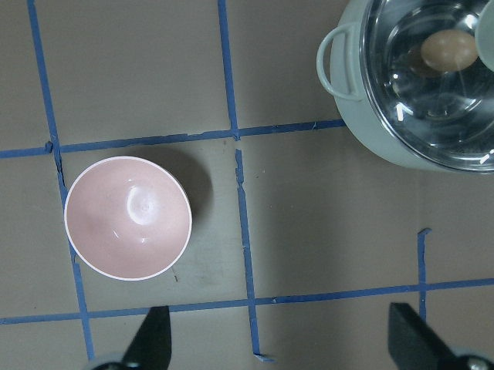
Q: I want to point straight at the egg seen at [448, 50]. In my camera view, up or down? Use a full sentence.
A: To face the egg seen at [448, 50] head-on, the arm should shift in its camera frame up.
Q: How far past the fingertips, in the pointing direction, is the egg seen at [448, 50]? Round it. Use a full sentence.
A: Projected onto the approach axis, the distance from the fingertips to the egg seen at [448, 50] comes to 9 inches.
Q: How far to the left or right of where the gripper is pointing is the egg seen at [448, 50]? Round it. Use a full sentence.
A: The lateral shift required before the jaws line up with the egg seen at [448, 50] is 8 inches to the right.
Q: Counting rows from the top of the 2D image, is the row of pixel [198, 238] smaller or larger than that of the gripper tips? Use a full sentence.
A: The row number is smaller for pixel [198, 238].
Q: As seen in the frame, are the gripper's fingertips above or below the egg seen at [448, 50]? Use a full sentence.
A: In the frame, the gripper's fingertips are below the egg seen at [448, 50].
